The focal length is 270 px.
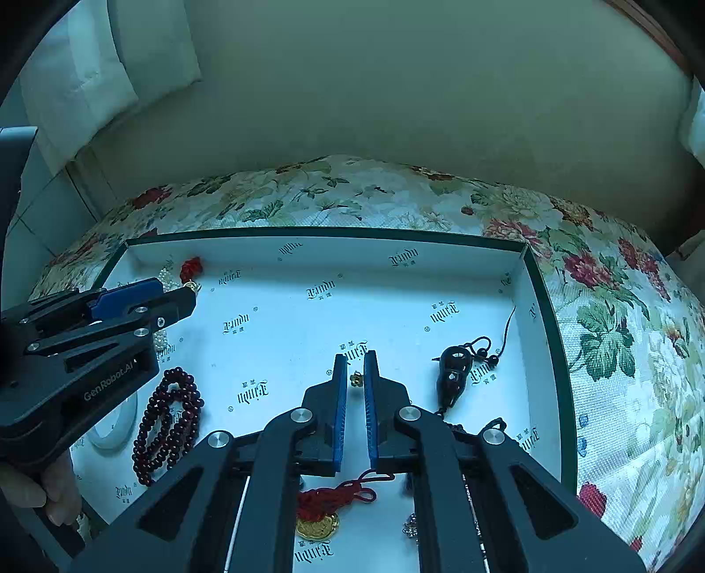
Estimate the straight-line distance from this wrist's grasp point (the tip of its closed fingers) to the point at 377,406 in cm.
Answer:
4.7

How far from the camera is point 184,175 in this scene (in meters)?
0.36

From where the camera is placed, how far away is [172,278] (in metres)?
0.18

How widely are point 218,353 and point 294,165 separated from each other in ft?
0.82

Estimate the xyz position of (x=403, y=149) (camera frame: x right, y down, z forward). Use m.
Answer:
(0.065, -0.200, 0.329)

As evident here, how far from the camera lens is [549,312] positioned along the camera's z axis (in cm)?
11.3

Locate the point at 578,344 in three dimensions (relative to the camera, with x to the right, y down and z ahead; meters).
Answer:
(0.148, 0.033, 0.133)

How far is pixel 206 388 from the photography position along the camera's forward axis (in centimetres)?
13.4

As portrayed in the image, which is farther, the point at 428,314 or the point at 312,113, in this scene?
the point at 312,113

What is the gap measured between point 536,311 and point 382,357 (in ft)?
0.29

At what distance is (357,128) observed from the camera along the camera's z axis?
1.031ft

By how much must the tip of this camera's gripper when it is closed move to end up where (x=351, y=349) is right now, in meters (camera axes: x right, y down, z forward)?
(-0.003, -0.007, 0.016)

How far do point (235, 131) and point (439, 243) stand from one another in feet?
1.18

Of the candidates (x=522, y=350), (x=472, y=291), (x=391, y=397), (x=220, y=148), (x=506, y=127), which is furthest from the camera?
(x=220, y=148)

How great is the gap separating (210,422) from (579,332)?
23.9 cm

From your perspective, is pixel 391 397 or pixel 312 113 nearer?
pixel 391 397

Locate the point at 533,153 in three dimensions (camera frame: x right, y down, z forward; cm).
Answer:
(25.3, -20.1, 28.3)

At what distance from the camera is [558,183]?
0.30 metres

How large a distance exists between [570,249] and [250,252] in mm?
293

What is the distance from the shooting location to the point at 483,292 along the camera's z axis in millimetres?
161

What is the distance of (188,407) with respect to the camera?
116 mm

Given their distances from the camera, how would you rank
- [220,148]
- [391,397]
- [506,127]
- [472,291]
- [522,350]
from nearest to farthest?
[391,397] < [522,350] < [472,291] < [506,127] < [220,148]

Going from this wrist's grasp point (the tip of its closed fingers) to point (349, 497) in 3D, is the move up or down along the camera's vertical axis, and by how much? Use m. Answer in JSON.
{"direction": "down", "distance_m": 0.050}

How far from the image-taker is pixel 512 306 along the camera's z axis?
0.498 ft

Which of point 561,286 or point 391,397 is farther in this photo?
point 561,286

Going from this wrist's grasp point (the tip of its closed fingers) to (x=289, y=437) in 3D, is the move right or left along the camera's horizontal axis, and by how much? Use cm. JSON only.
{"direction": "left", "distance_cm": 2.0}

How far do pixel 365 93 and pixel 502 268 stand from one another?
0.922 feet
